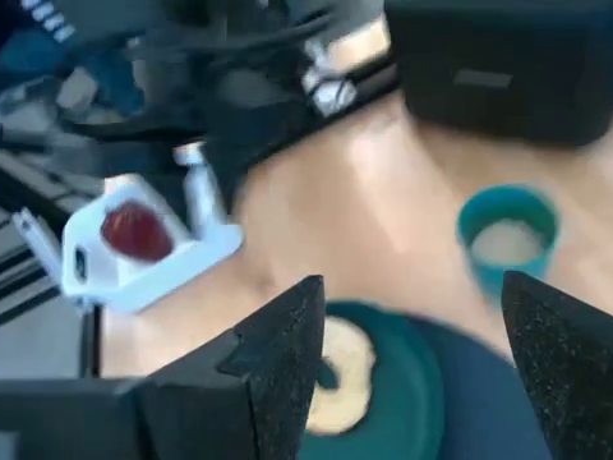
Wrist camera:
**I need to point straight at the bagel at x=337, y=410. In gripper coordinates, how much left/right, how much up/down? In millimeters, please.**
38 millimeters left, 225 millimeters down

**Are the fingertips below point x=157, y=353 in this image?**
No

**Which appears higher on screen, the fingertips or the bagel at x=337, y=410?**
The fingertips

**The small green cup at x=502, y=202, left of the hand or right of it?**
Right

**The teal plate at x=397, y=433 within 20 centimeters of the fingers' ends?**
No

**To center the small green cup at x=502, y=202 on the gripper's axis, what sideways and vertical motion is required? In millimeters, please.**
105 millimeters right, 49 millimeters down

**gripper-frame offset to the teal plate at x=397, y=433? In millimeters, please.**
14 millimeters right, 232 millimeters down, 174 millimeters forward

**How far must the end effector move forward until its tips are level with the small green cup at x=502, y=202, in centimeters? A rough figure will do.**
Roughly 25 centimeters

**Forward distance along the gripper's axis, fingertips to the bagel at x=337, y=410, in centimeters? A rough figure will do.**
Roughly 19 centimeters

